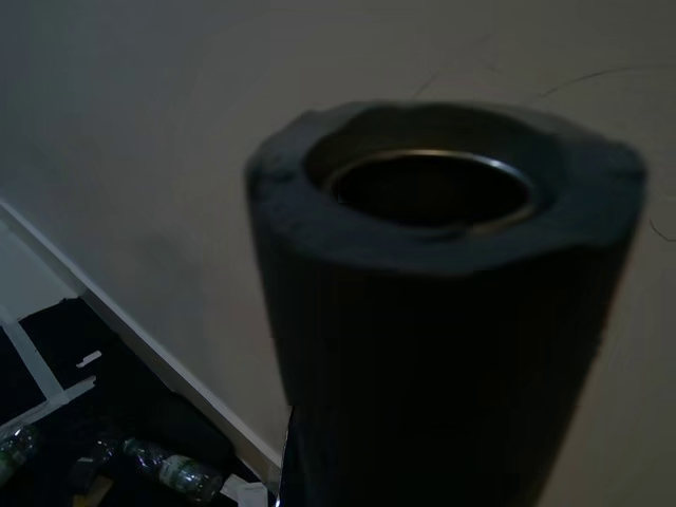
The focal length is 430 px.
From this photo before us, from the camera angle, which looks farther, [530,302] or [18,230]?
[18,230]

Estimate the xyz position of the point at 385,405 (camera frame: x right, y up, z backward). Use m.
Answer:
(0.009, -0.031, -0.085)

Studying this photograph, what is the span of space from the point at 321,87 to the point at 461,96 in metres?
0.128

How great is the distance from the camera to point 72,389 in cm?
85.2

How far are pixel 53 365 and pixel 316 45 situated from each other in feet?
2.898

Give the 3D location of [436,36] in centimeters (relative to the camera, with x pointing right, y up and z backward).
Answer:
(6.7, 14.9, -29.8)

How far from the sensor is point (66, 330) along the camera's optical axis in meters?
0.969

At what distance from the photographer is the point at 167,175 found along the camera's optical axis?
0.592 meters

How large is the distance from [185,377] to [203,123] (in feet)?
1.689

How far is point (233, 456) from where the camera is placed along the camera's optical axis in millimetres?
771

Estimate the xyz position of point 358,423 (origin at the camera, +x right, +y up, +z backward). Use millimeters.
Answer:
(4, -36, -90)

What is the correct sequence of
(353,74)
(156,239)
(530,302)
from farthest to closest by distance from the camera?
1. (156,239)
2. (353,74)
3. (530,302)

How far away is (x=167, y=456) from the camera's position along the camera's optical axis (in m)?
0.722

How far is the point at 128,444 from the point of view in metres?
0.748

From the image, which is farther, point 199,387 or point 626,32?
point 199,387

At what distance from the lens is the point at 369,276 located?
7.5 centimetres

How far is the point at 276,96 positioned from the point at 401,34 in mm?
144

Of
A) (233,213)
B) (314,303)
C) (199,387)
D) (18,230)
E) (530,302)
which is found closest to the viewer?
(314,303)

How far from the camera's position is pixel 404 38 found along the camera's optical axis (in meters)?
0.312

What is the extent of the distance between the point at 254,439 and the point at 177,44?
23.58 inches

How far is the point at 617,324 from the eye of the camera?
0.296m

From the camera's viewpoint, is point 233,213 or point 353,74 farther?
point 233,213

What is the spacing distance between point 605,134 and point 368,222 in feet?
0.752
